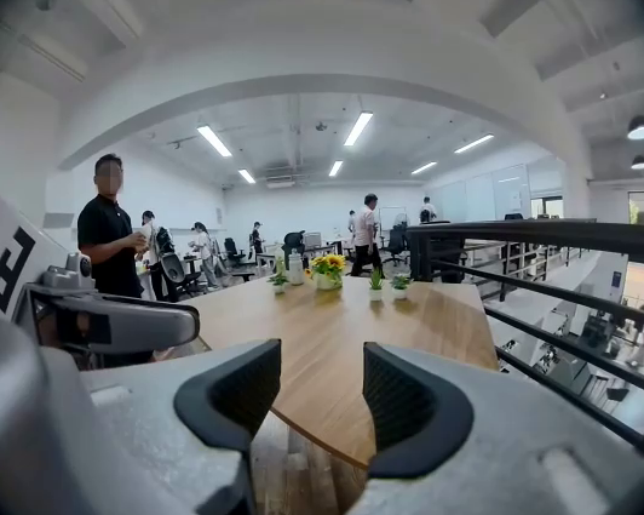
Input: Looking at this photo, would you say the point at (252, 213) is nearer to the camera than the point at (161, 204)?
A) No
B) Yes
Output: A)
Input: The point at (189, 182) or the point at (291, 210), which one's closer?
A) the point at (291, 210)
B) the point at (189, 182)
Output: B)
Input: Of the point at (246, 216) and the point at (397, 91), which sits deeper in the scene?
A) the point at (397, 91)
B) the point at (246, 216)
Output: B)
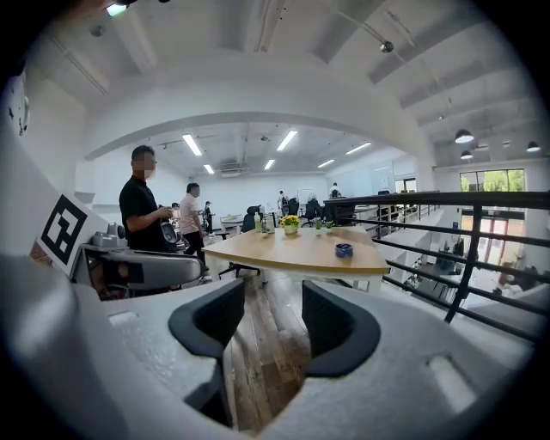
Input: Looking at this photo, would you say the point at (256, 283) is nearer to the camera than the point at (383, 237)?
A) No
B) Yes
Output: B)
Input: The point at (234, 131) or the point at (320, 102), which one's closer?
A) the point at (320, 102)
B) the point at (234, 131)
Output: A)
Input: Of the point at (235, 253) and the point at (299, 322), which sits deeper in the scene?
A) the point at (299, 322)
B) the point at (235, 253)
Output: A)
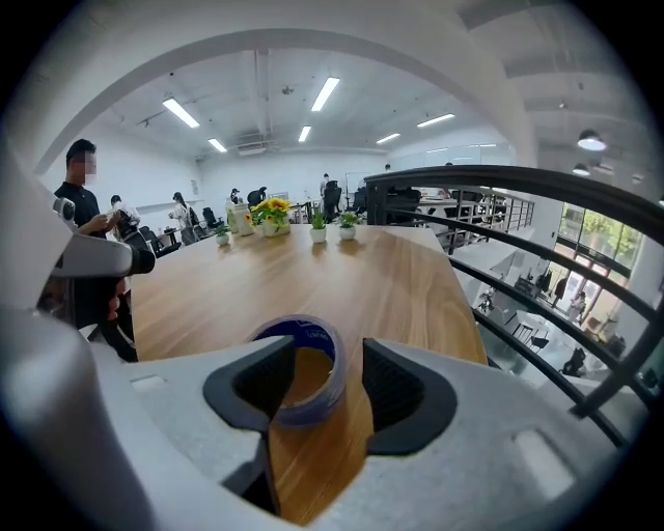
Input: Looking at this photo, would you say the point at (317, 380) is nearer to the camera than the point at (455, 281)?
A) Yes
B) No
Output: A)
Input: The point at (443, 180) or the point at (416, 195), which one's closer?
A) the point at (416, 195)
B) the point at (443, 180)
Output: B)
Input: Of the point at (268, 170) and the point at (331, 193), which sits deeper in the scene?
A) the point at (268, 170)
B) the point at (331, 193)
Output: A)
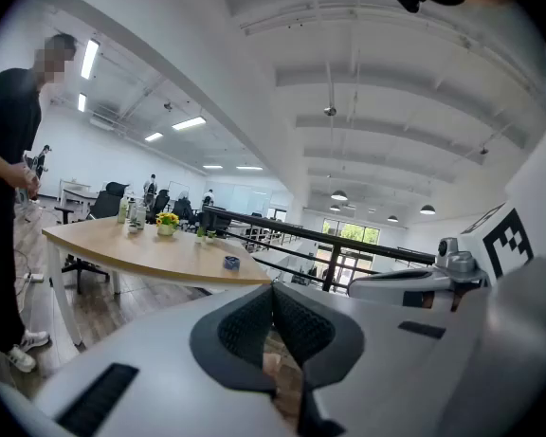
Input: Looking at this photo, would you say the point at (348, 222) is nearer to the camera than the point at (212, 143)?
A) No
B) Yes
Output: A)
Input: The point at (163, 261) or the point at (380, 220), which one's closer?
A) the point at (163, 261)
B) the point at (380, 220)
Output: A)
Input: Of the point at (318, 118) and the point at (385, 200), which sits deeper in the scene?
A) the point at (385, 200)
B) the point at (318, 118)
Output: A)
